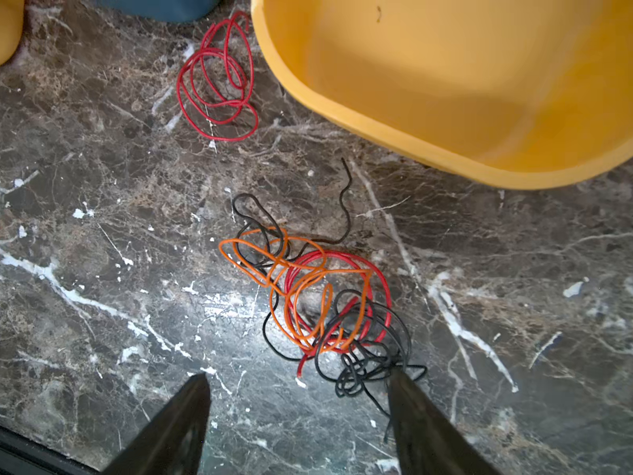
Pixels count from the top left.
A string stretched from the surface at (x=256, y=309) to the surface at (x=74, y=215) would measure 6.6 inches.
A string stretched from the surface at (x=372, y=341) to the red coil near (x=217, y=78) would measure 7.9 inches.
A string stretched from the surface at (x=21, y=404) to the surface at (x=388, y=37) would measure 16.7 inches.
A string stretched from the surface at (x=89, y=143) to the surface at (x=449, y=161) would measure 9.8 inches.
